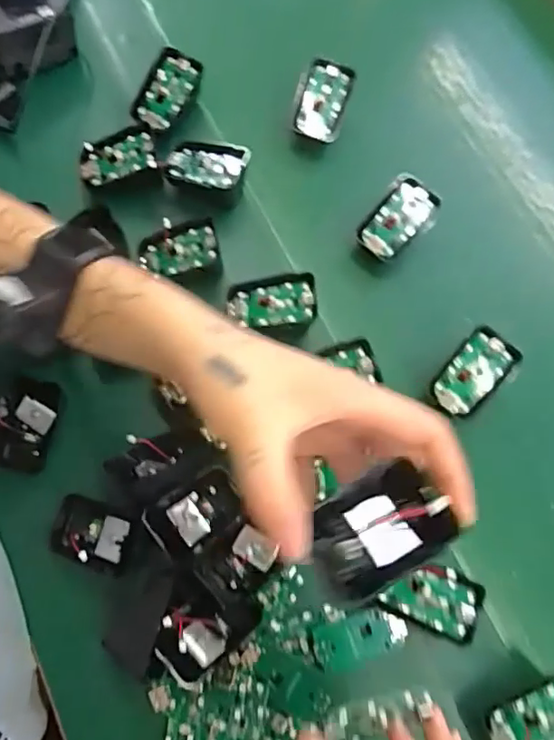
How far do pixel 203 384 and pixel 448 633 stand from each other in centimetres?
24.6

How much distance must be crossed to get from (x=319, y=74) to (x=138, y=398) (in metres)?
0.336

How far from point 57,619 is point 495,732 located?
302 millimetres

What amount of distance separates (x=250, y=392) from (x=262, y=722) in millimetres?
244

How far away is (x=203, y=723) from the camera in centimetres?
34.8

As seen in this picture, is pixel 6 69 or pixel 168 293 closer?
pixel 168 293

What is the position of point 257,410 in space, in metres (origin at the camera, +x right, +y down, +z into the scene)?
(-0.009, 0.018, 0.238)

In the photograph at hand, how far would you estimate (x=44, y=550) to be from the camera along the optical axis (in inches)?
15.11

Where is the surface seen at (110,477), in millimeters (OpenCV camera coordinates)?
(-126, 81, 404)

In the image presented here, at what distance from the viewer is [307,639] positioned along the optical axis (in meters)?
0.379

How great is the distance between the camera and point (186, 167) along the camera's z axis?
469 mm

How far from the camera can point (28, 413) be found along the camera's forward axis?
1.298 feet

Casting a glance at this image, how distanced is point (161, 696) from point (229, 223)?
1.246 ft

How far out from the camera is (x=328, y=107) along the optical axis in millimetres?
520

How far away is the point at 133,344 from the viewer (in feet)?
0.917

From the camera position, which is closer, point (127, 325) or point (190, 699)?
point (127, 325)

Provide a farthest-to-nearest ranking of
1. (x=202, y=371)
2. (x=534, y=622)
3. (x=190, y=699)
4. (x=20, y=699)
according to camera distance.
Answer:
(x=534, y=622)
(x=190, y=699)
(x=20, y=699)
(x=202, y=371)

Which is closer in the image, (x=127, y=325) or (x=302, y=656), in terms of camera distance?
(x=127, y=325)

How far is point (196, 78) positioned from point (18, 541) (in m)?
0.410

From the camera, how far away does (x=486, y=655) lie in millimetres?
406

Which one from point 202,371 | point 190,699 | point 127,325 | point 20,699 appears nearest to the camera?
point 202,371

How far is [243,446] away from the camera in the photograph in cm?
23.2

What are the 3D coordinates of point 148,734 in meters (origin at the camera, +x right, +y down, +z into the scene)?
(-0.087, 0.243, 0.352)
